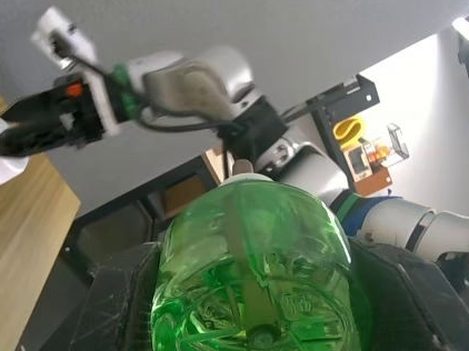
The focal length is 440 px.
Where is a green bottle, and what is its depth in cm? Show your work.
Position in the image: (261, 320)
Endpoints: (159, 275), (368, 311)
Span in pixels = sqrt((368 - 159)^2 + (311 - 275)^2) = 212 px
True span: about 4.2 cm
Distance = focal length * true span / span in pixels = 440 * 4.2 / 212 = 8.7 cm
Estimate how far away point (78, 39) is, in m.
0.36
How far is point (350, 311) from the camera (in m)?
0.08
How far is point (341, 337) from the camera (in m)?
0.09
